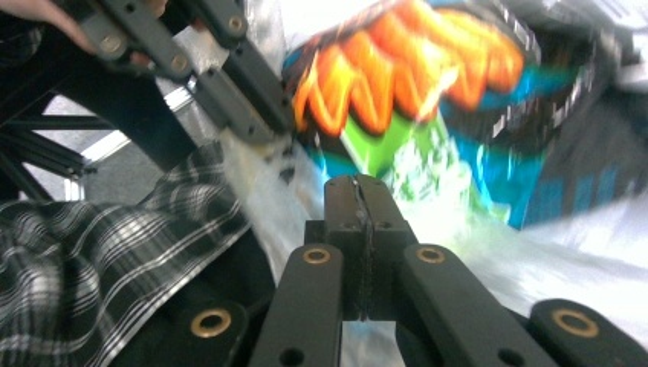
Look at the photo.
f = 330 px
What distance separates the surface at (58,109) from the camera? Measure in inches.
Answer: Approximately 46.5 in.
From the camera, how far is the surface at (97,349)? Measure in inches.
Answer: That's 8.7 in.
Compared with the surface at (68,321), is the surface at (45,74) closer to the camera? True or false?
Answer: False.
